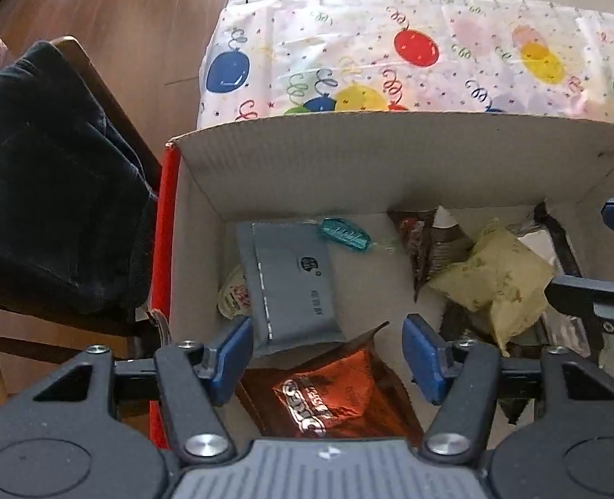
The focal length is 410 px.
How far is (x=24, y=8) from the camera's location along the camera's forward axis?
1.627m

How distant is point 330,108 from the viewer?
31.8 cm

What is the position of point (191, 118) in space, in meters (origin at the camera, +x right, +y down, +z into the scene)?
(-0.379, -0.419, 1.254)

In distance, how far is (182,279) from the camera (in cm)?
19.7

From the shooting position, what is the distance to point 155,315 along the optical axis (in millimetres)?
170

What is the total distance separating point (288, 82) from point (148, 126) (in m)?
1.098

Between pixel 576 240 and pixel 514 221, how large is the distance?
0.056m

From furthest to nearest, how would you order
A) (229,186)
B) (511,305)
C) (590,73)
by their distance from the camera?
(590,73), (229,186), (511,305)

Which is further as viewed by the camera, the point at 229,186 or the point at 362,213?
the point at 362,213

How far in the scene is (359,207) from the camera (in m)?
0.274

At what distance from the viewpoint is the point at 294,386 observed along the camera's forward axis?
0.708ft

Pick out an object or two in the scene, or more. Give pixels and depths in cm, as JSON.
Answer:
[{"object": "orange foil packet", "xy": [333, 398], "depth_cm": 20.8}, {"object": "small teal-wrapped candy", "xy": [344, 234], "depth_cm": 27.0}, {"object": "grey sachet", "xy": [288, 283], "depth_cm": 25.4}, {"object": "balloon-print tablecloth", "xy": [443, 40], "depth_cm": 33.6}, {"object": "dark garment", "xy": [35, 184], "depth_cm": 37.6}, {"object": "cardboard box", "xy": [410, 145], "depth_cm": 21.2}]

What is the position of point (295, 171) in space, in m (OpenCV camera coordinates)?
(-0.007, -0.044, 0.233)

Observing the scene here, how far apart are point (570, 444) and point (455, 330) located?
197mm

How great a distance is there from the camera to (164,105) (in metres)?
1.286

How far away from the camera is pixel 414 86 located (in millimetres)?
321

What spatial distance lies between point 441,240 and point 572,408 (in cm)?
18.2

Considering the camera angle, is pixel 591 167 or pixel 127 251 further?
pixel 127 251
